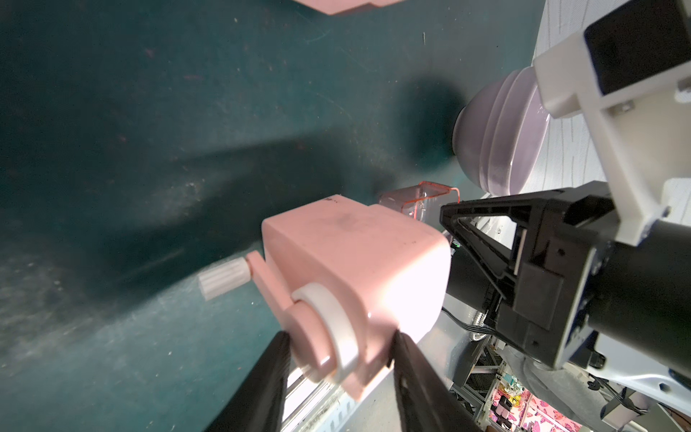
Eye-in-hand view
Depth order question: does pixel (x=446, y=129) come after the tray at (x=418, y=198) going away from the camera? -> yes
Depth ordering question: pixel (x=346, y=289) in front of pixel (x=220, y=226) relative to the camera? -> yes
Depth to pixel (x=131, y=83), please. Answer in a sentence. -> It's about 79 mm away.
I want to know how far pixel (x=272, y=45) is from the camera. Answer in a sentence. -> Its depth is about 105 mm.
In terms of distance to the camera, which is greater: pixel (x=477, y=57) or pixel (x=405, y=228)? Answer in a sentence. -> The farther one is pixel (x=477, y=57).
